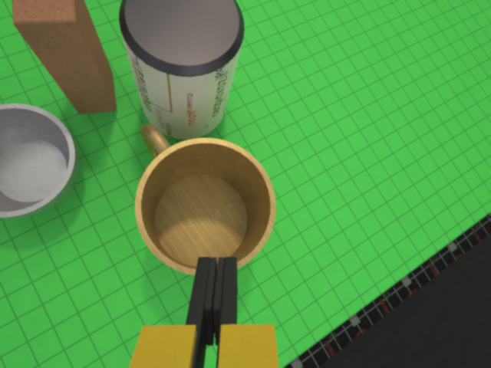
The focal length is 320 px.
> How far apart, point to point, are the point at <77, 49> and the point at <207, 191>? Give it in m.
0.138m.
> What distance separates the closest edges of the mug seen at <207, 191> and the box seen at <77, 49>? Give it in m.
0.045m.
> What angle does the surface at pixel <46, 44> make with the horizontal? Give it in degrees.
90°.
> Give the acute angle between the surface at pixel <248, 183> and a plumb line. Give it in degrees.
0°.
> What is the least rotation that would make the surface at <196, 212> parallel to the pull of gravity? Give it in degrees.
90°.
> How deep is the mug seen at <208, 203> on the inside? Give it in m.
0.077m.
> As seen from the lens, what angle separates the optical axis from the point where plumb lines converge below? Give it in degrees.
17°.
